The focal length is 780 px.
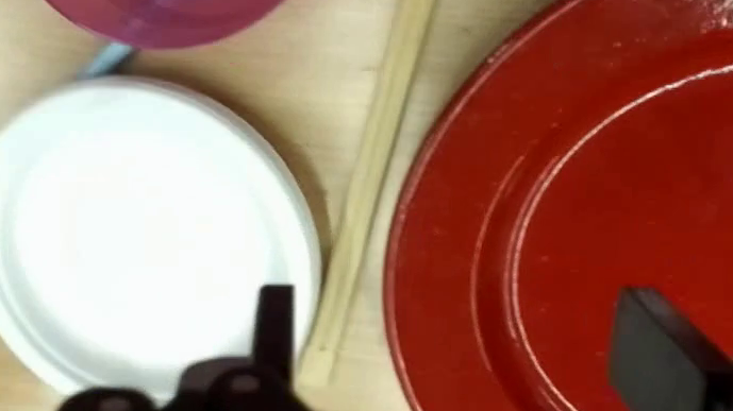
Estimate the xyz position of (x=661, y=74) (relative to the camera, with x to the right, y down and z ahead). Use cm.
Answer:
(10.0, -4.5, 27.7)

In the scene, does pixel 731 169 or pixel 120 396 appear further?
pixel 731 169

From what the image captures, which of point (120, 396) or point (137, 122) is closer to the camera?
point (120, 396)

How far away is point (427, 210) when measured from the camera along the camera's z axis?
11.33 inches

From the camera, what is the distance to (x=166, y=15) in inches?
11.20

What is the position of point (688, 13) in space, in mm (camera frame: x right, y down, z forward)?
(102, -61, 259)

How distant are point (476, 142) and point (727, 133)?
0.284ft

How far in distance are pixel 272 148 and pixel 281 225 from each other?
0.101 feet

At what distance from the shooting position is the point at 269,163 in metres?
0.30

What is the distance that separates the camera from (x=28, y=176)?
12.66 inches

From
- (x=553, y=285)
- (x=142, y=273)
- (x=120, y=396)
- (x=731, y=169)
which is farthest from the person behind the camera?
(x=142, y=273)

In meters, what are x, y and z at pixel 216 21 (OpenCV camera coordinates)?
(-0.054, -0.066, 0.279)

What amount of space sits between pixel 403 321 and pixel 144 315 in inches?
4.81

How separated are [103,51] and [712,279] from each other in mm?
251

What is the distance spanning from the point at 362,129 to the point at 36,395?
0.22m

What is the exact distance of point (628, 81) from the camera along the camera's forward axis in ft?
0.91

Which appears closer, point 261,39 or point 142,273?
point 261,39

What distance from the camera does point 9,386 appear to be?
1.268 feet

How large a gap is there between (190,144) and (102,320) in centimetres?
10.1

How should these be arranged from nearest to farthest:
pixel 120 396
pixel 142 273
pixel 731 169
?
1. pixel 120 396
2. pixel 731 169
3. pixel 142 273

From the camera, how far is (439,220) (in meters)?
0.29

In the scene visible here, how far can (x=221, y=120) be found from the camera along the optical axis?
0.30m

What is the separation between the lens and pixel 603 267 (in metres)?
0.30
